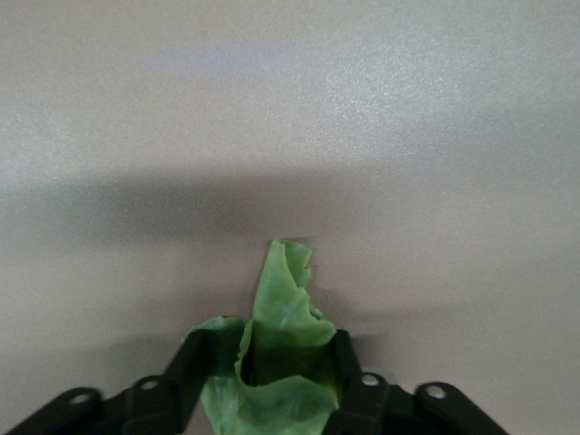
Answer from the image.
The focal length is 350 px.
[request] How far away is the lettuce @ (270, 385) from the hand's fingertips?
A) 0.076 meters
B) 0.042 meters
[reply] B
